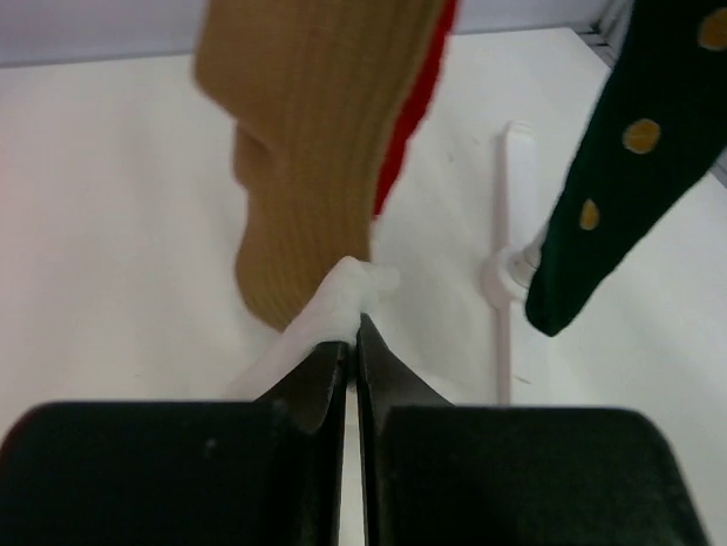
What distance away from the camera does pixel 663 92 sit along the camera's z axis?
7.58 inches

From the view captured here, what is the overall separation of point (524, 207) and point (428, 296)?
127 mm

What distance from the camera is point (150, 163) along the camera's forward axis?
39.4 centimetres

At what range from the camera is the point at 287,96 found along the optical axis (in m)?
0.15

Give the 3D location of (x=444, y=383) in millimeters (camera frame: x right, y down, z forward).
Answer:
(57, 77, 324)

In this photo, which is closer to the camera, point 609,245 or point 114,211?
point 609,245

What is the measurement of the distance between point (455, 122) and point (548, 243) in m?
0.26

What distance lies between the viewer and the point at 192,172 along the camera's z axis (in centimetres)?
39.6

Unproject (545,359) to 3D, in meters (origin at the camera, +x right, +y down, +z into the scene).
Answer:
(0.131, 0.062, 0.330)

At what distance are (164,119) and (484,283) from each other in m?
0.33

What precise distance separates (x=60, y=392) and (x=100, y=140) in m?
0.23

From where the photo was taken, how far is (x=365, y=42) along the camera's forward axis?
123 millimetres

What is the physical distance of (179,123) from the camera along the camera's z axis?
42.5cm

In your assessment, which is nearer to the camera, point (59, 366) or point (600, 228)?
point (600, 228)

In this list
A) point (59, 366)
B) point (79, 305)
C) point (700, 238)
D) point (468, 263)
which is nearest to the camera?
point (59, 366)

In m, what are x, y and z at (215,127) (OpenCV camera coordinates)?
(-0.139, -0.136, 0.429)

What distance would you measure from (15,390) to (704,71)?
0.39 meters

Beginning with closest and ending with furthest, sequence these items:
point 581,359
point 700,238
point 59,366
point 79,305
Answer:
point 59,366
point 79,305
point 581,359
point 700,238

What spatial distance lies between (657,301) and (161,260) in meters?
0.41

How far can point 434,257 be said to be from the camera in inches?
15.06

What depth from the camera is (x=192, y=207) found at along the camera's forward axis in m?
0.38

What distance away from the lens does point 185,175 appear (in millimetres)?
392

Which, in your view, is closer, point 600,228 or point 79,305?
point 600,228
